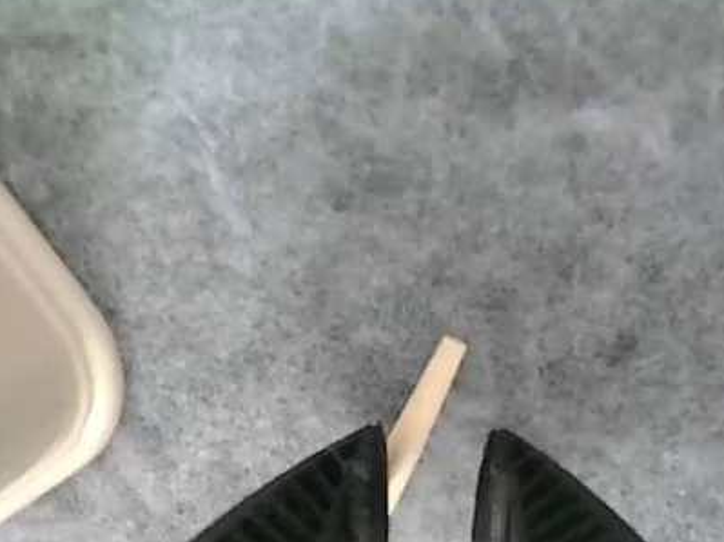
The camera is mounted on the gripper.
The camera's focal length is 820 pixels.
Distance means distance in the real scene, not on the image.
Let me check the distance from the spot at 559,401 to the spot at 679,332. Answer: 2.0 cm
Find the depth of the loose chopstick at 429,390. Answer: 12.1 cm
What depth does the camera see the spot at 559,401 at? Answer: 11.7 cm
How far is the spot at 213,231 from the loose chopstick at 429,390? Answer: 4.0 cm
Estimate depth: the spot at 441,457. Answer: 12.4 cm
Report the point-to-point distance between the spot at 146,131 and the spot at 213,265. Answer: 2.1 cm
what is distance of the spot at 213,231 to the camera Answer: 12.5 cm
